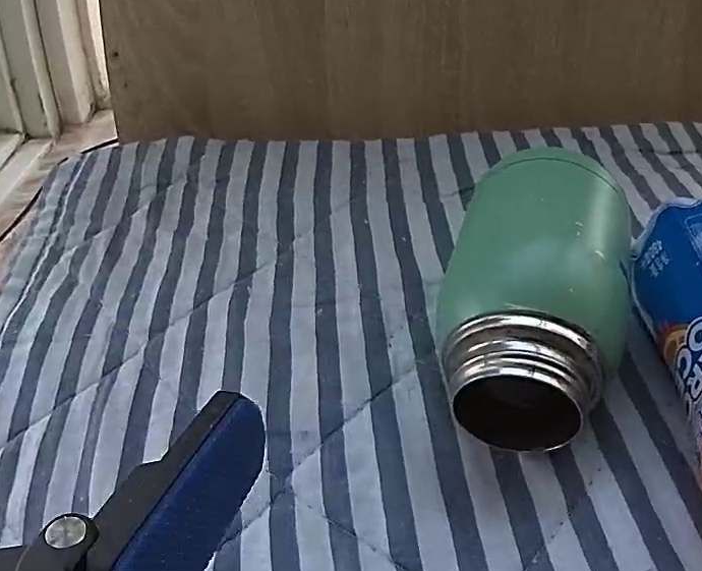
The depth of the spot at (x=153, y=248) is 35 cm.
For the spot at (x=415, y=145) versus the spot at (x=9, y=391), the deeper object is the spot at (x=415, y=145).
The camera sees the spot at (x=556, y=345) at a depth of 20 cm.
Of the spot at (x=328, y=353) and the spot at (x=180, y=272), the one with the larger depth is the spot at (x=180, y=272).
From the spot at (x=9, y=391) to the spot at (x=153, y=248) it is 12 cm.
